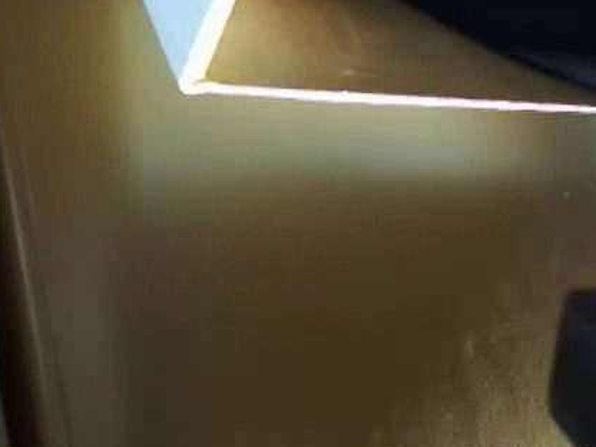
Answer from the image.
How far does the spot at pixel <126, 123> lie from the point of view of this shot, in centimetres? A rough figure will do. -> I'd say 42 centimetres.
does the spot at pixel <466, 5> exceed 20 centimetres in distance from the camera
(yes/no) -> Yes
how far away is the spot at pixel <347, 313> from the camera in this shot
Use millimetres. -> Depth: 406 millimetres.
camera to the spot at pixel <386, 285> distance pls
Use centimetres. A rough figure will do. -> It's about 42 centimetres away.
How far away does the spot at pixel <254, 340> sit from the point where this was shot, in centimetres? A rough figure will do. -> 39 centimetres, roughly.
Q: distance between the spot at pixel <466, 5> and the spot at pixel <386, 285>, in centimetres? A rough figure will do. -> Roughly 13 centimetres in a straight line.
